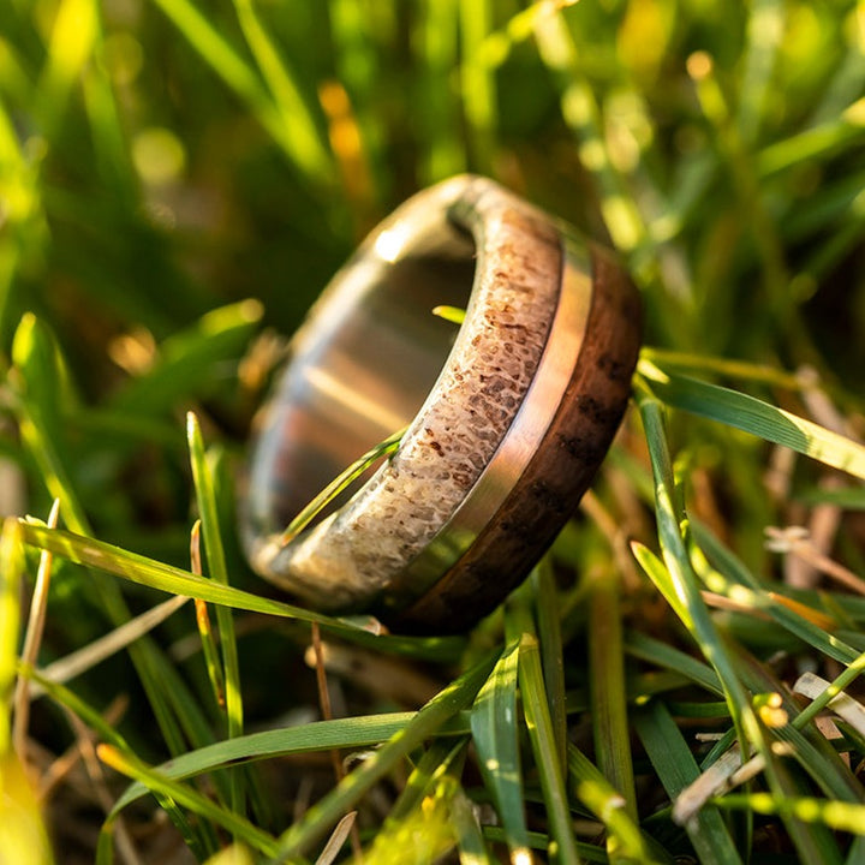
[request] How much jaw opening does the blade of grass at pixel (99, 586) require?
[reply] It's about 0.3 cm across.
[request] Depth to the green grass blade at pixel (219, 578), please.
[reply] The green grass blade at pixel (219, 578) sits about 8.1 cm away.
